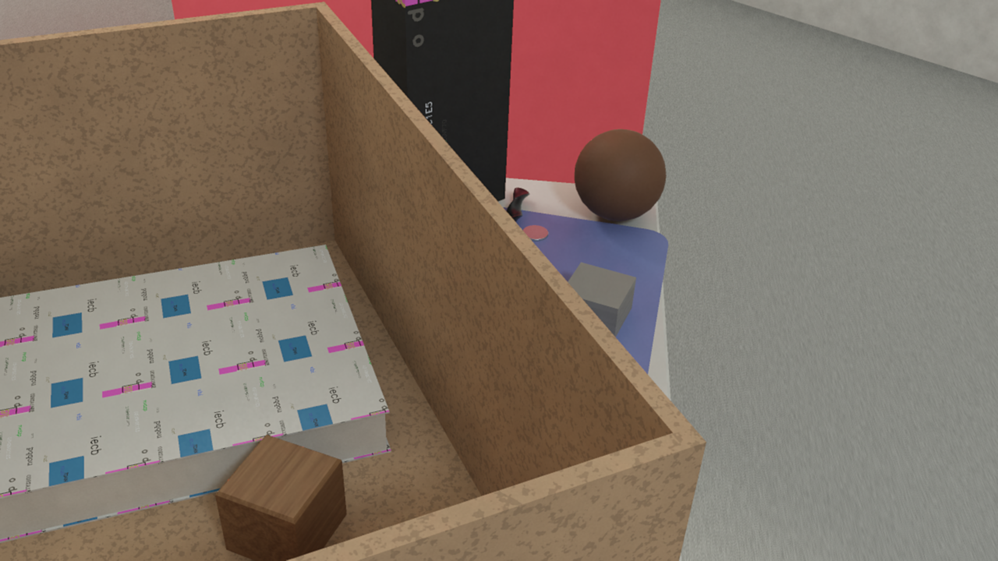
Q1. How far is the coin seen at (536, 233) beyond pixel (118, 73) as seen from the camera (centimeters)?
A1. 14.3 centimetres

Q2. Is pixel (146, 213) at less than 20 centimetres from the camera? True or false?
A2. False

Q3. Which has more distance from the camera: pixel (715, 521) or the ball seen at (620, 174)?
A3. Pixel (715, 521)

